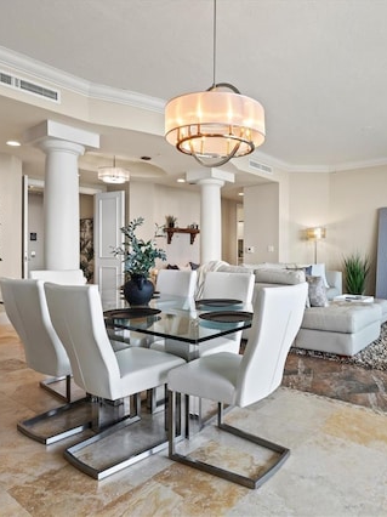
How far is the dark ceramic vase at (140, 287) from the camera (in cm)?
276.8
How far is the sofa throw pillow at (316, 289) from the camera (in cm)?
419.5
